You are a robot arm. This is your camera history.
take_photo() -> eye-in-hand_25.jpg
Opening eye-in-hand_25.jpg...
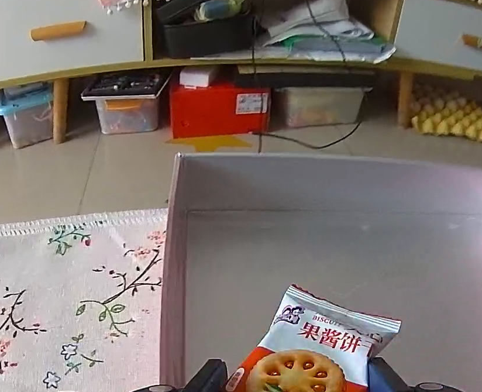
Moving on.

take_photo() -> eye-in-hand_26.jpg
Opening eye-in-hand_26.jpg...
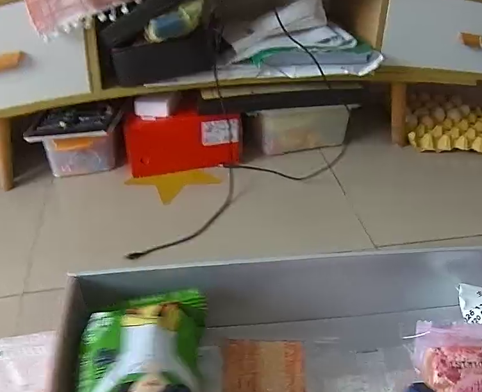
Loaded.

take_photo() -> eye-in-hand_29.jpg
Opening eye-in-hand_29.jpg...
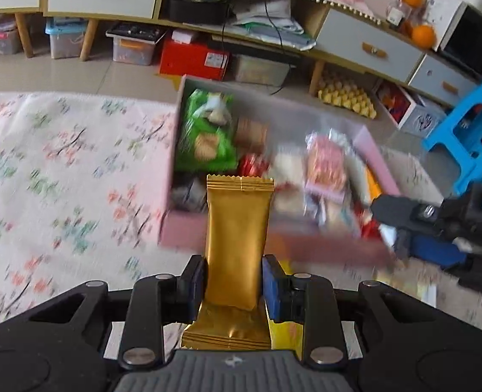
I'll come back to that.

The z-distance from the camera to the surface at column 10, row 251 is 8in.
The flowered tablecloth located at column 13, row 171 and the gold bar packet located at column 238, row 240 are 9in apart.
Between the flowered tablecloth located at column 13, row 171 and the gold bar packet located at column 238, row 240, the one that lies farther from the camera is the flowered tablecloth.
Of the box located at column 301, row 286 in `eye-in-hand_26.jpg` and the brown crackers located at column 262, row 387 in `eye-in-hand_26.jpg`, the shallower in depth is the brown crackers.
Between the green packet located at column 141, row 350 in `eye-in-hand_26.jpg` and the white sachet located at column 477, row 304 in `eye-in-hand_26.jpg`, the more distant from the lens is the white sachet.
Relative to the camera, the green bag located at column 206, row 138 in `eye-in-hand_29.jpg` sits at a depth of 11in.
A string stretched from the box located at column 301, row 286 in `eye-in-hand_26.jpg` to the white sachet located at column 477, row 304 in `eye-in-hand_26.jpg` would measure 4in.
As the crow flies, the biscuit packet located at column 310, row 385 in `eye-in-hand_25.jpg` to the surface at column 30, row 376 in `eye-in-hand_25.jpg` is 6in.
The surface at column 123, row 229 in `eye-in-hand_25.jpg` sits 11in from the camera.
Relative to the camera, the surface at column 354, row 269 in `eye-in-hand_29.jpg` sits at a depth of 11in.
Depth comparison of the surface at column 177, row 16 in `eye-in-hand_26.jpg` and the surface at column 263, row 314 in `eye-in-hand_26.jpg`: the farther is the surface at column 177, row 16 in `eye-in-hand_26.jpg`.
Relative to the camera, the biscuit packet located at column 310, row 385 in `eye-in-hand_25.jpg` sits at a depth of 5in.
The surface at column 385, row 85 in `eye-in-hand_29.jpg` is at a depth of 54in.
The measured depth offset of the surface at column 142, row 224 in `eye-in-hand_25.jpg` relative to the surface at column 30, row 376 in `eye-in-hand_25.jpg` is 4in.
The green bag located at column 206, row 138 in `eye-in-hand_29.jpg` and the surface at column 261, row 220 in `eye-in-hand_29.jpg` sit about 6in from each other.
